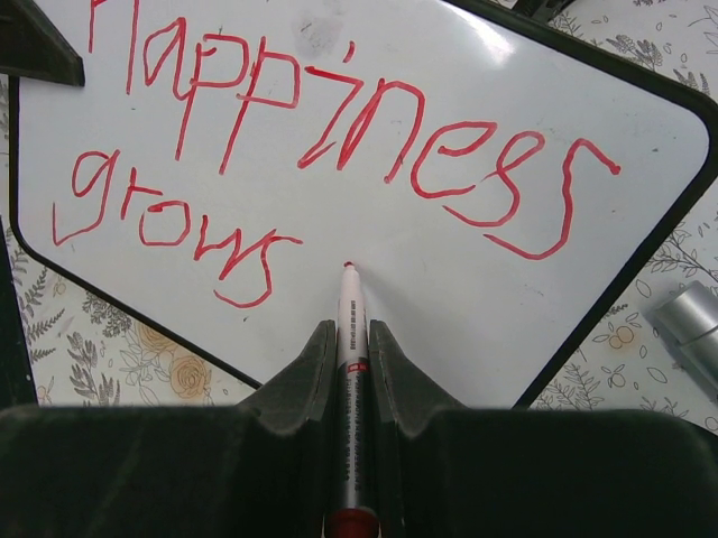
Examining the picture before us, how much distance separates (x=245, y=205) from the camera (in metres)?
0.206

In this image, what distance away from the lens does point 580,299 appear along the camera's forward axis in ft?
0.578

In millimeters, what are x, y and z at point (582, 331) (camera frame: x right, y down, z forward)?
(92, 24, 181)

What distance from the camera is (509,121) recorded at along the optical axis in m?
0.161

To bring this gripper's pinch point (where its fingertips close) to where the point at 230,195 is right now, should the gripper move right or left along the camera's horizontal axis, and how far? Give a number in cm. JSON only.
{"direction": "left", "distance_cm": 5.9}

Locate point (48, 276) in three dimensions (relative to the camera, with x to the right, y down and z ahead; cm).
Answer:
(-23.0, 0.2, 32.3)

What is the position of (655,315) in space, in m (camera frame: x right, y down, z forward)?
(0.156, 0.022, 0.230)

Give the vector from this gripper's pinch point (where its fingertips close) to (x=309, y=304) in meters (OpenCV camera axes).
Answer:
(-0.023, -0.004, 0.067)

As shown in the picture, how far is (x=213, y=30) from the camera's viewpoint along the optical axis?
0.181 metres

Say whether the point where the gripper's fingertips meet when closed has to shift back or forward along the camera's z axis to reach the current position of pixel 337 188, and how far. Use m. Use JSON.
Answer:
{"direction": "forward", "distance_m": 0.041}

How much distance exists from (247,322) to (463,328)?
0.111 m

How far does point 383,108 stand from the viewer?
0.566 feet

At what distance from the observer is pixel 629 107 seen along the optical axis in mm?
149

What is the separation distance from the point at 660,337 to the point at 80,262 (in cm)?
32.2

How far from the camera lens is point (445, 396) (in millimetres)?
85

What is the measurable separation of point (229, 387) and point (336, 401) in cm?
21.5

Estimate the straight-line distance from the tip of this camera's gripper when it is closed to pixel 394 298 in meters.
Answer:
0.055

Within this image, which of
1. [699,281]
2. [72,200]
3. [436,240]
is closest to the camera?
[436,240]

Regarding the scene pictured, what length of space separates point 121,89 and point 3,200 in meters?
0.225

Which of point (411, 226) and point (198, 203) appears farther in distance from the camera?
point (198, 203)

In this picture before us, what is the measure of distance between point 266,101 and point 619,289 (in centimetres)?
16.2

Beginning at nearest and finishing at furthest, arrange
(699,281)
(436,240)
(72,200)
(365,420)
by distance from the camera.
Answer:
1. (365,420)
2. (436,240)
3. (699,281)
4. (72,200)

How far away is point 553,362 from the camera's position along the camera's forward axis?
0.622ft

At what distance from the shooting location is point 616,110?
151 mm

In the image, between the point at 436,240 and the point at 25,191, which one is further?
the point at 25,191

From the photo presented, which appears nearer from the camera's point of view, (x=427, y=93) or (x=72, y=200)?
(x=427, y=93)

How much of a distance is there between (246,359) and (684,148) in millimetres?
216
